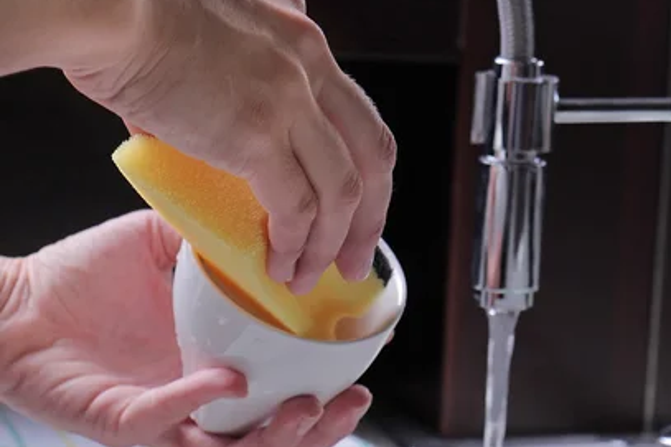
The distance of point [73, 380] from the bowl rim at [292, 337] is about thirteen centimetres.
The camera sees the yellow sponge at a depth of seventy-nine centimetres.
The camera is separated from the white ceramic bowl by eighty-one centimetres.
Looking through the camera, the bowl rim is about eighty-one centimetres away.
